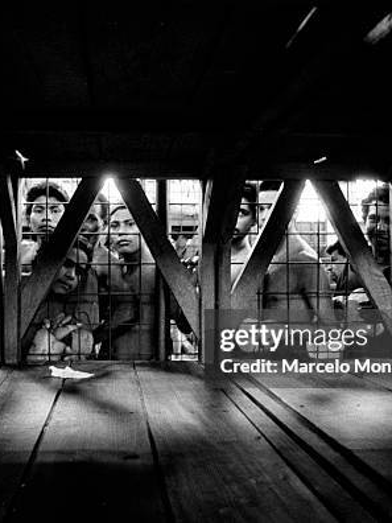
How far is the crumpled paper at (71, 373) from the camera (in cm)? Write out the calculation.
Opposite edges: (49, 372), (94, 374)
True size ≈ 33.3 cm
Size in pixels = √((94 − 49)² + (374 − 372)²) = 45 px
Focal length ≈ 550 px
Depth = focal length × true size ÷ size in pixels = 550 × 33.3 ÷ 45 = 407.0 cm
